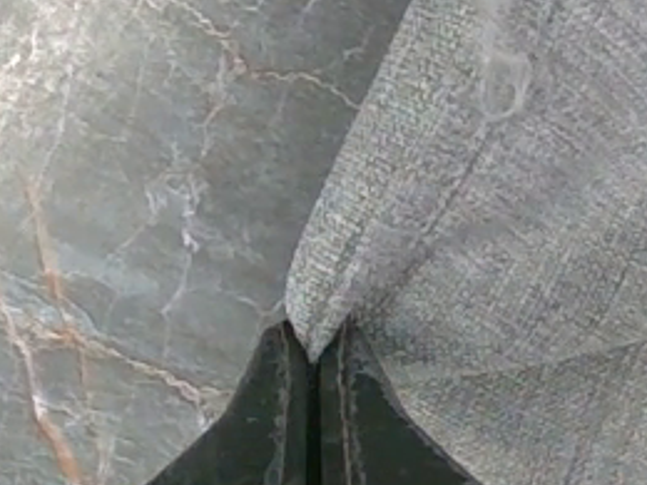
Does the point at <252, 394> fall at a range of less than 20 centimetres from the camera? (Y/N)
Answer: Y.
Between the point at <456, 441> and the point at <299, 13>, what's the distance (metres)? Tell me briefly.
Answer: The distance separating the point at <456, 441> and the point at <299, 13> is roughly 0.074 metres.
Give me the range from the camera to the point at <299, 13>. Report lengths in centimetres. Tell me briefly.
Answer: Seen from the camera, the point at <299, 13> lies at a depth of 17.5 centimetres.
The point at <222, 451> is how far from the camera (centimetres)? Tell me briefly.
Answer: Relative to the camera, the point at <222, 451> sits at a depth of 9.9 centimetres.
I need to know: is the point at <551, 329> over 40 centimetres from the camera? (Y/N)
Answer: N.
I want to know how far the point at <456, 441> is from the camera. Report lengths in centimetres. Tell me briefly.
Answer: Measured from the camera, the point at <456, 441> is 17.2 centimetres away.
